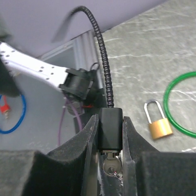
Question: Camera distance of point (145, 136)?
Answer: around 49.2 cm

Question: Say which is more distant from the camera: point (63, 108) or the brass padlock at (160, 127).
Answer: point (63, 108)

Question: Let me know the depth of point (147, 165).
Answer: around 3.1 cm

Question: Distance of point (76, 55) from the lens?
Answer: around 72.5 cm

